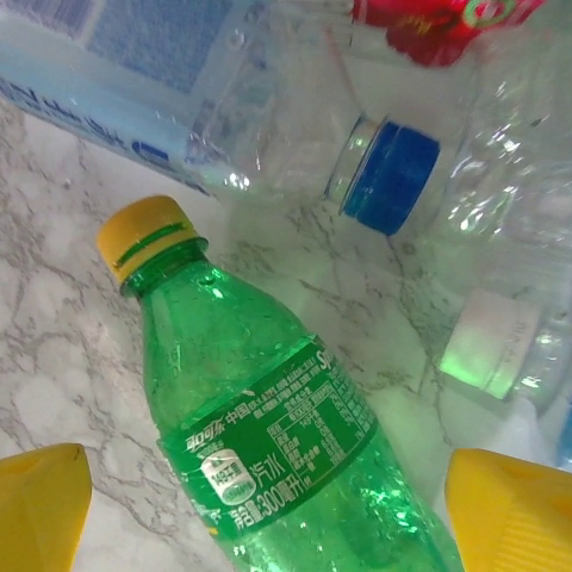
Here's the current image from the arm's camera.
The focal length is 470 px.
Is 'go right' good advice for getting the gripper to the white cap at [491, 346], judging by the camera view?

yes

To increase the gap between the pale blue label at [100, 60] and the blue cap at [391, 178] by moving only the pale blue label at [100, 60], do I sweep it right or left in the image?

left

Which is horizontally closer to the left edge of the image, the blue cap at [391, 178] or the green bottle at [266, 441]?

the green bottle

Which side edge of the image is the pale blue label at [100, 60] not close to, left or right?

right

